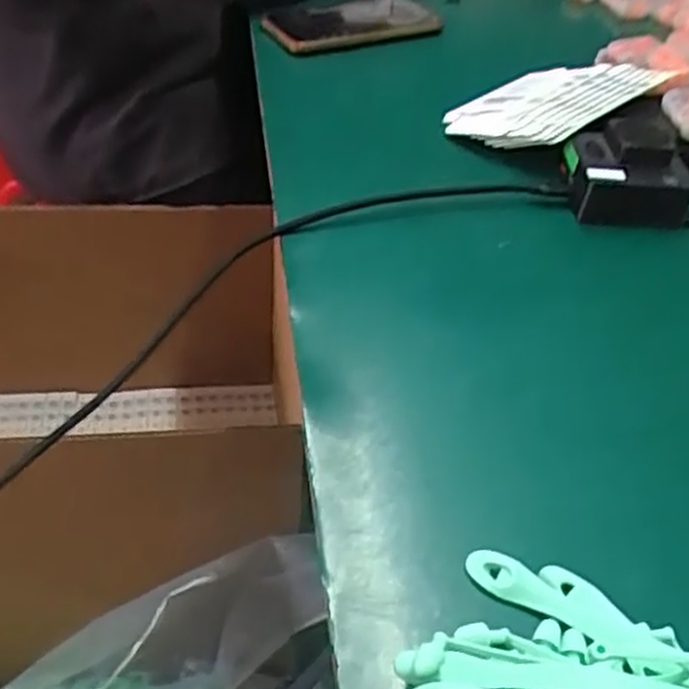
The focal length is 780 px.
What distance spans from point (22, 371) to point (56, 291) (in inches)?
6.37

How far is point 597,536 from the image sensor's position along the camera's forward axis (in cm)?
36.3

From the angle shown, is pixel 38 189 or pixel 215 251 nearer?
pixel 215 251

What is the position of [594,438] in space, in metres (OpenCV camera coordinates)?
(0.131, 0.049, 0.403)

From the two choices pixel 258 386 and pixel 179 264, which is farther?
pixel 258 386

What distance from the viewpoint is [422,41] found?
2.352 feet

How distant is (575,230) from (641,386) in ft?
0.446

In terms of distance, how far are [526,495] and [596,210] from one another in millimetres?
231

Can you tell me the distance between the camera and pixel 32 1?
968 mm

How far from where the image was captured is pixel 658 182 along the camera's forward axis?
51.9 centimetres

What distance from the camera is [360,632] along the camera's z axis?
1.021 ft

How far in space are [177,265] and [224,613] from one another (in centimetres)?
43.5

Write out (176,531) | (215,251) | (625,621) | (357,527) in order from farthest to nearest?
(215,251) > (176,531) > (357,527) > (625,621)

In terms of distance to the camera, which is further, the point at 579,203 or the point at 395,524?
the point at 579,203

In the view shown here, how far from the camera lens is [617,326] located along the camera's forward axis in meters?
0.457

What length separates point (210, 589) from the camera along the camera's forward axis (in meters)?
0.611

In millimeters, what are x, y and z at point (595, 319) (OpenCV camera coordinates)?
(148, -15, 458)

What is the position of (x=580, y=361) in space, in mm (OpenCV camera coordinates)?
(133, 10, 435)

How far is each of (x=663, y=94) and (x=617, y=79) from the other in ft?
0.122

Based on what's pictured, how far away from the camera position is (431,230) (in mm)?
507

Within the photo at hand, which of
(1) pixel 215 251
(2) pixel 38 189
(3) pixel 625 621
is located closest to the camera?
(3) pixel 625 621

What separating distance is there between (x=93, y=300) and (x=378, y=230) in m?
0.547

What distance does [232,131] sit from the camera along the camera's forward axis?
0.958m
